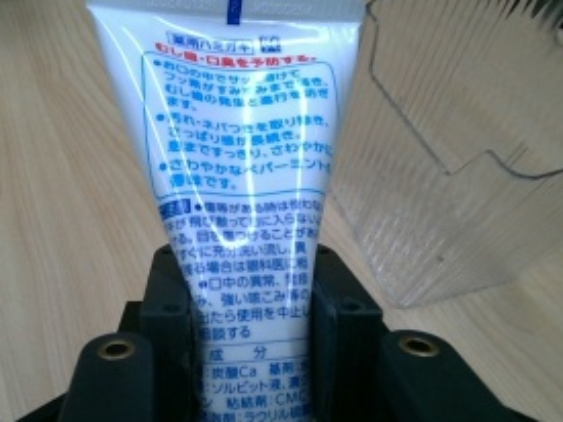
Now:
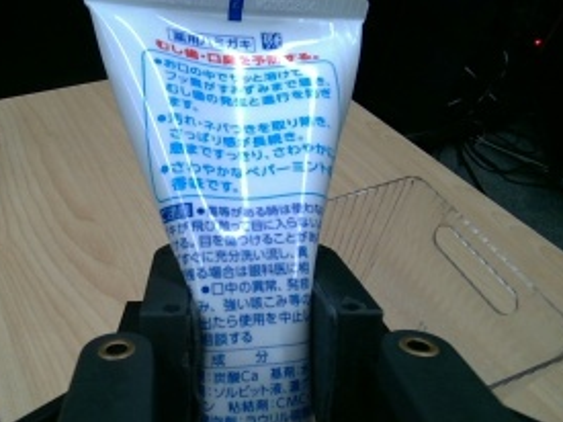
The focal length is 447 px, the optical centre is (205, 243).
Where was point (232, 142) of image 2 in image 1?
moved
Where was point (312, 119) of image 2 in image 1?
moved
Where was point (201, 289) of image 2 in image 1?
moved
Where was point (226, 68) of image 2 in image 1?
moved
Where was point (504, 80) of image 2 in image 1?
out of view
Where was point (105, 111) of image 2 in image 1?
out of view
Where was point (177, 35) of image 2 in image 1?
moved
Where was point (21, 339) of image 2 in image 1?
[82, 168]
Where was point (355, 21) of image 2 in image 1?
moved
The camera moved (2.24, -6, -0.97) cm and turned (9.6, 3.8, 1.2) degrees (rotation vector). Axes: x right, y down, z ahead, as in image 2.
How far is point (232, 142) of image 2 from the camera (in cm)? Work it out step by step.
In image 1: it moved, so can't triangulate
Depth ≈ 8.2 cm
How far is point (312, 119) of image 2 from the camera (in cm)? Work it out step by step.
In image 1: it moved, so can't triangulate
Depth ≈ 8.3 cm
